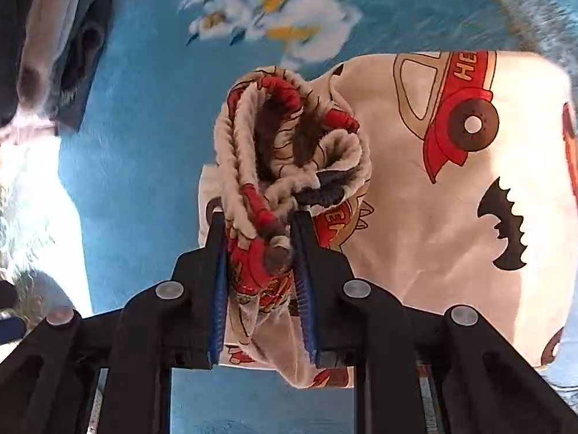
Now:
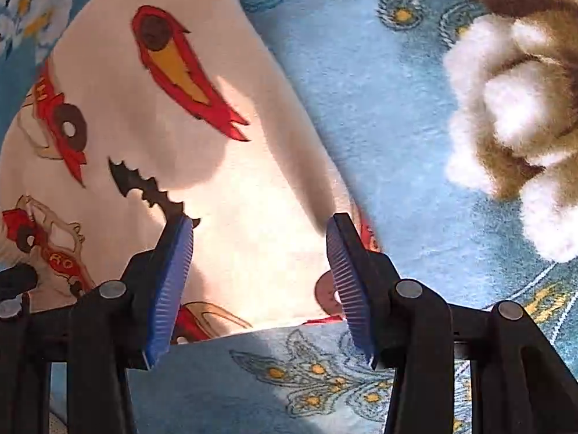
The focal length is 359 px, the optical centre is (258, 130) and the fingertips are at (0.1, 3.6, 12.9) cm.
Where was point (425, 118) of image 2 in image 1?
out of view
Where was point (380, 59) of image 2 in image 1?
out of view
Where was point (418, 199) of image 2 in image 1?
[575, 304]
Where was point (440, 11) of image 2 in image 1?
out of view
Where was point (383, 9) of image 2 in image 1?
out of view
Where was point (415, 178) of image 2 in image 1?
out of view
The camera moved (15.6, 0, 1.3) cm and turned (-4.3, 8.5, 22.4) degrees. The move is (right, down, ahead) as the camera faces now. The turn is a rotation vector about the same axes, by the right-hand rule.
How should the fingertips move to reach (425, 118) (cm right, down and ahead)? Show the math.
Match in image 1: out of view, so can't triangulate
Depth ~ 11.1 cm
Right of the camera ~ 5.6 cm
Down from the camera ~ -0.4 cm
From the fingertips = (right, down, depth) - fingertips = (5.6, -0.4, 11.1) - (0.1, 3.6, 12.9) = (5.5, -4.0, -1.8) cm
Between the fingers? no
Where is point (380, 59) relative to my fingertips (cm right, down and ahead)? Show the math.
Match in image 1: out of view, so can't triangulate
Depth ~ 11.9 cm
Right of the camera ~ 4.3 cm
Down from the camera ~ -2.5 cm
From the fingertips = (right, down, depth) - fingertips = (4.3, -2.5, 11.9) - (0.1, 3.6, 12.9) = (4.2, -6.1, -1.0) cm
Between the fingers? no
